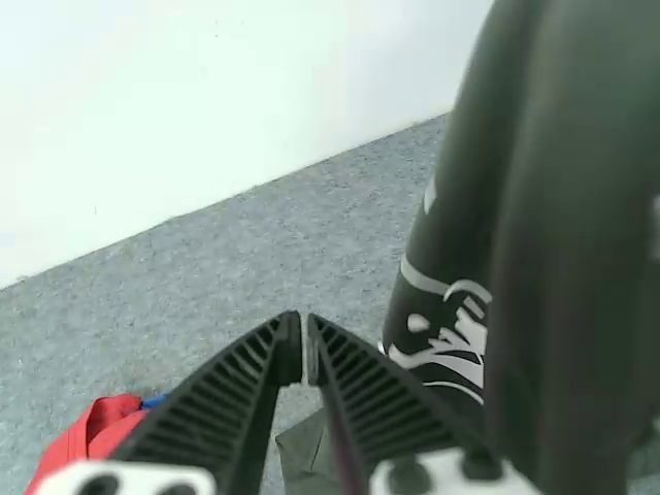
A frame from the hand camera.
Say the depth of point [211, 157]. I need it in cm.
48.1 centimetres
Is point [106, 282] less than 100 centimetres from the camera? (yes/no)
Yes
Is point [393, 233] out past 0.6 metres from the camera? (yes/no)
No
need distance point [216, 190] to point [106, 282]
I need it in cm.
13.8 centimetres
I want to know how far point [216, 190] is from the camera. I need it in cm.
48.5 centimetres
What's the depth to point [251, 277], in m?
0.403 metres
